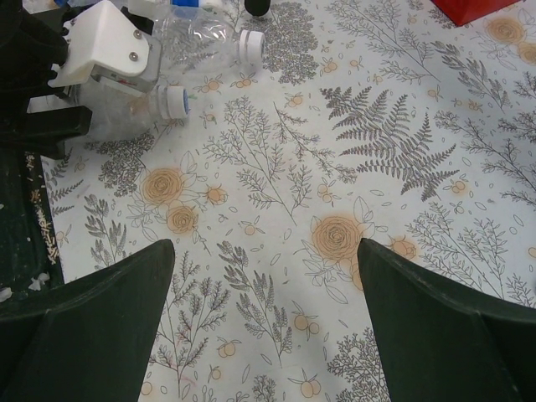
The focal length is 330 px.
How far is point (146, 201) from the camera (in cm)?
31.2
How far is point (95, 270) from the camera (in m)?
0.289
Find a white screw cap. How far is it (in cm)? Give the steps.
Position in the image: (252, 39)
Edge pixels: (250, 62), (253, 31)
Size in the image = √((253 - 250)² + (62 - 31)²) = 31 px
Real size ≈ 2.9 cm
Distance from the camera = focal length · real size / size in the image = 330 · 2.9 / 31 = 30.9 cm
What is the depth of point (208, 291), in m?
0.275
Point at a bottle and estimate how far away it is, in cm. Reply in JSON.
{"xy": [202, 43], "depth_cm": 34.8}
